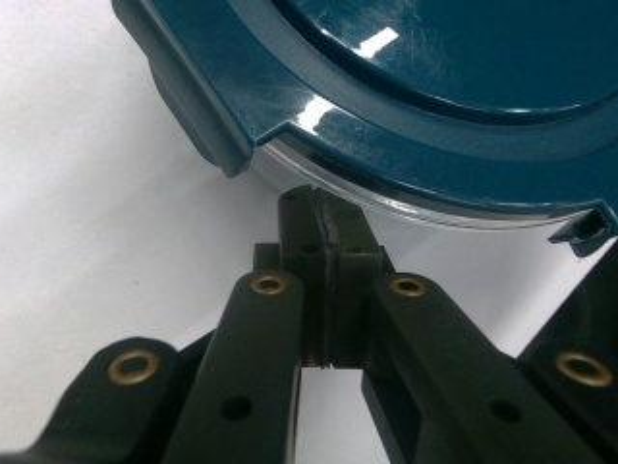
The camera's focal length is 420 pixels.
- Determine whether pixel x=242, y=159 or pixel x=591, y=49 is closer to the camera.
A: pixel x=591, y=49 B: pixel x=242, y=159
- B
- i need the depth for pixel x=360, y=95
A: 0.120 meters B: 0.072 meters C: 0.203 meters
- B
- Can you tell how far pixel x=196, y=184 is from the camera?
A: 0.137 meters B: 0.298 meters
- A
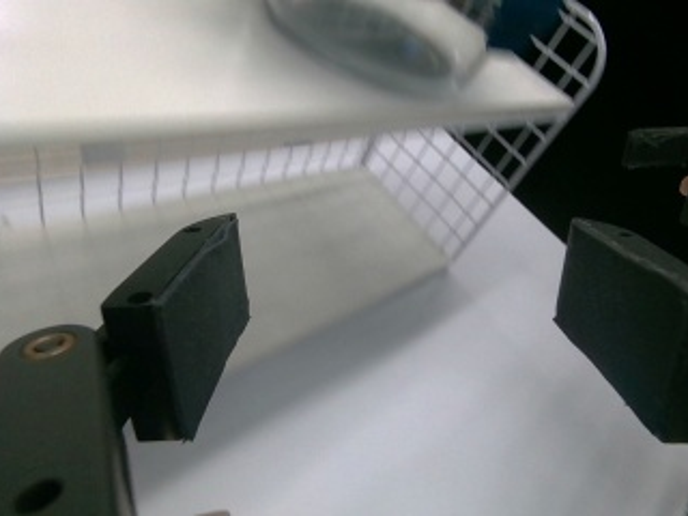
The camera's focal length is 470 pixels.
- Determine whether pixel x=33, y=235 or pixel x=686, y=435 is closer to the camera.
A: pixel x=33, y=235 B: pixel x=686, y=435
- B
- i need the depth for pixel x=495, y=271
A: 0.516 meters B: 0.729 meters
- A
- Can you tell how far pixel x=110, y=338 is from the camera?
A: 0.157 meters B: 0.075 meters
- B
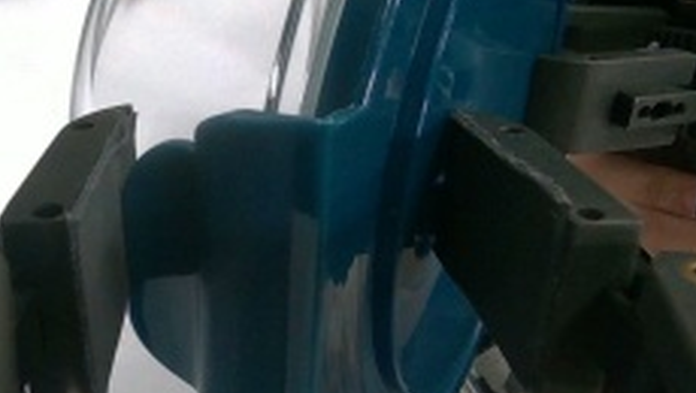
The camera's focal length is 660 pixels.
- Determine whether pixel x=676, y=31 or pixel x=119, y=179 is closer to the camera.
A: pixel x=676, y=31 B: pixel x=119, y=179
- B
- i need the depth for pixel x=370, y=324
A: 0.113 meters B: 0.226 meters
- A
- Can you tell how far pixel x=292, y=373 is from the camera?
A: 0.096 meters B: 0.044 meters
- A
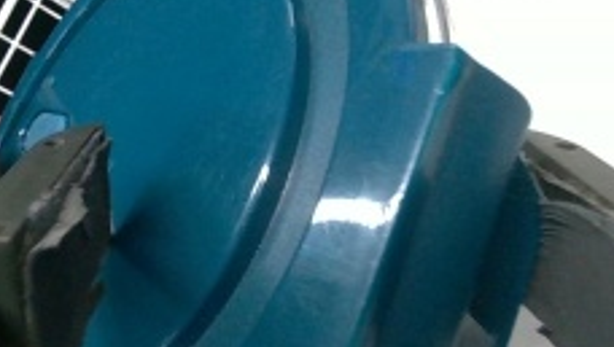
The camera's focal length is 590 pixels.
- Determine whether pixel x=391, y=227 or pixel x=521, y=44 is closer to the camera.
A: pixel x=391, y=227 B: pixel x=521, y=44
- A
- i need the depth for pixel x=475, y=186
A: 0.034 meters B: 0.078 meters C: 0.051 meters
- B
- Can you tell how far pixel x=335, y=92 is from the camera?
A: 0.136 meters B: 0.090 meters C: 0.060 meters
- B
